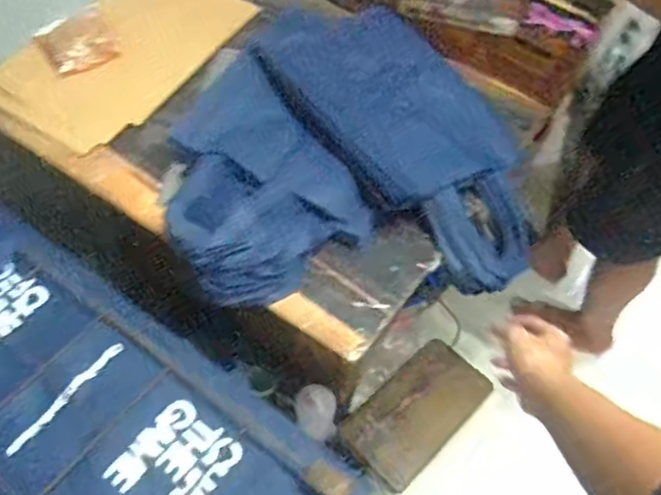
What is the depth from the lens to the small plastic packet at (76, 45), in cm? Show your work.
Edge pixels: (46, 58), (110, 29)
True size across the line of sight ~ 10.9 cm
Size in the image = sqrt((110 - 46)**2 + (58 - 29)**2) = 70 px
Focal length ~ 650 px
Distance from the camera = focal length * true size / size in the image = 650 * 10.9 / 70 = 101.2 cm
